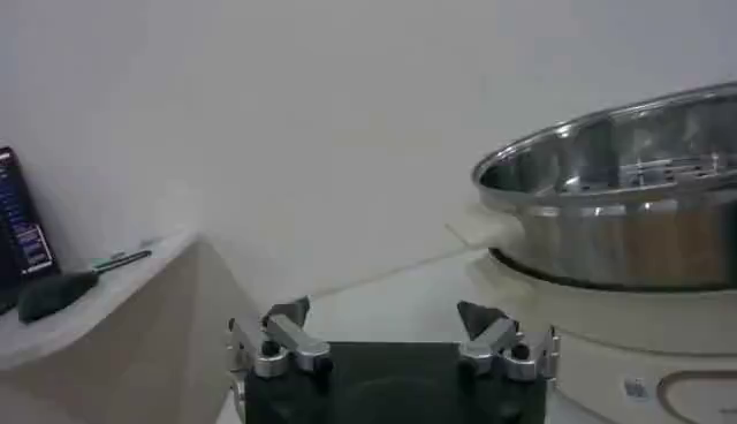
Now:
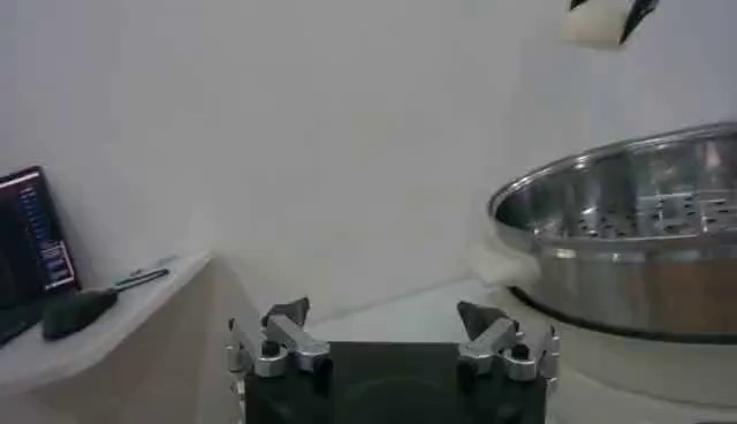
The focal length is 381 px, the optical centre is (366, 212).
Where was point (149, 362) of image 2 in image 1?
[134, 346]
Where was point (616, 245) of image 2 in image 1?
[598, 199]
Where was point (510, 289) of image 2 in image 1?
[492, 251]
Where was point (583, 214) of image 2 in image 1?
[566, 184]
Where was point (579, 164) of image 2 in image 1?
[564, 133]
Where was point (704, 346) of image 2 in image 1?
[681, 296]
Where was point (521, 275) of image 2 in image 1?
[503, 236]
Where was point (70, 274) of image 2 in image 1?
[48, 258]
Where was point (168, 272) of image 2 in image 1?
[150, 253]
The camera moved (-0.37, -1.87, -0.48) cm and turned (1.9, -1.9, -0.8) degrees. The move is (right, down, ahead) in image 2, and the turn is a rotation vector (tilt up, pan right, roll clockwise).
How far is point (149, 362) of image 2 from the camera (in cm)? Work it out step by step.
Match in image 1: (134, 346)
Lens distortion: small
With the camera's turn undone = (134, 346) rotated by (-1.9, 1.9, 0.8) degrees = (146, 354)
Disparity in y = 354 − 362 = -8 px, too small to triangulate
Depth by eye ≈ 84.5 cm
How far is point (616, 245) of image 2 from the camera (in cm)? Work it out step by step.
Match in image 1: (598, 199)
Lens distortion: small
With the camera's turn undone = (598, 199) rotated by (-1.9, 1.9, 0.8) degrees = (616, 215)
Disparity in y = 215 − 245 = -30 px
Pixels from centre = 215 − 212 = 3 px
Depth = (focal length × move down − pixels from centre × move ahead) ÷ disparity = (381 × (-1.87) − 3 × (-0.48)) ÷ (-30) = (-712.47 − (-1.44)) ÷ (-30) = -711.03 ÷ (-30) = 23.7 cm
